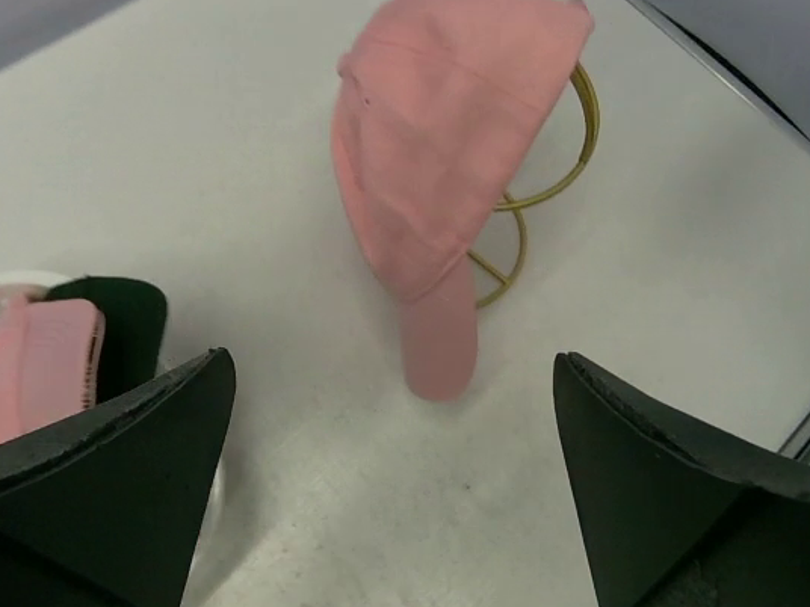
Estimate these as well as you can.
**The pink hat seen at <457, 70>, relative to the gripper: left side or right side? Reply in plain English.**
Aligning the TCP with the pink hat seen at <457, 70> requires a shift to the right.

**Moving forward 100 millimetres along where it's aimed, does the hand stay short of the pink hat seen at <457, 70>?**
Yes

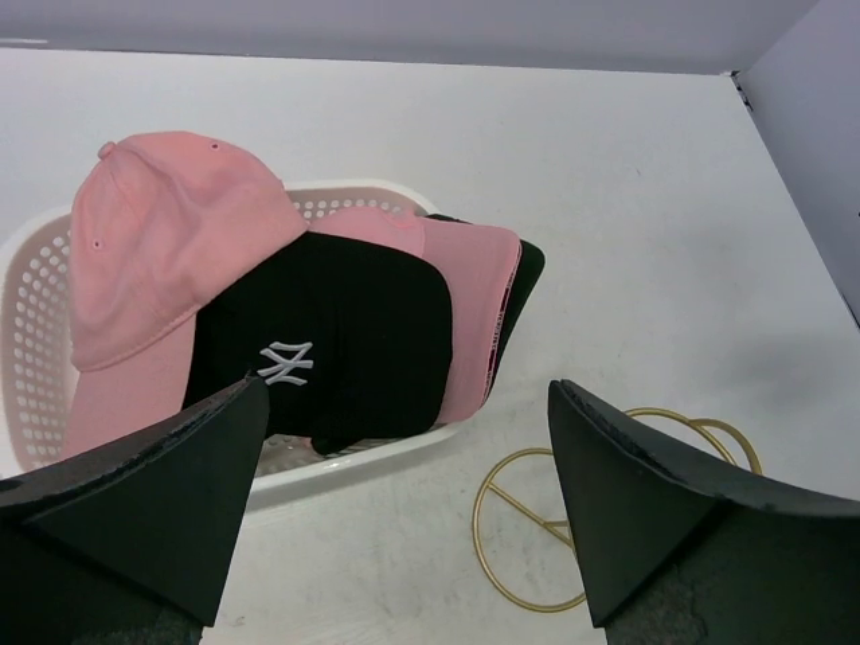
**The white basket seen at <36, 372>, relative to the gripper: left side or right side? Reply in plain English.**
Aligning the TCP with the white basket requires a shift to the left.

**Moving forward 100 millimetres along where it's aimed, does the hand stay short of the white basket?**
Yes

